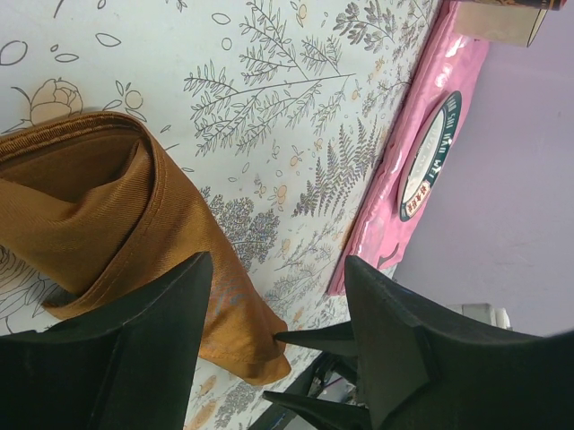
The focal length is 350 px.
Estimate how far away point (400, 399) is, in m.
0.08
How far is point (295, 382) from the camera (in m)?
0.52
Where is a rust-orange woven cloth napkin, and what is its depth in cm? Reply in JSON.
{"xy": [100, 210], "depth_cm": 12.8}
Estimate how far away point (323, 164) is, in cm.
30.0
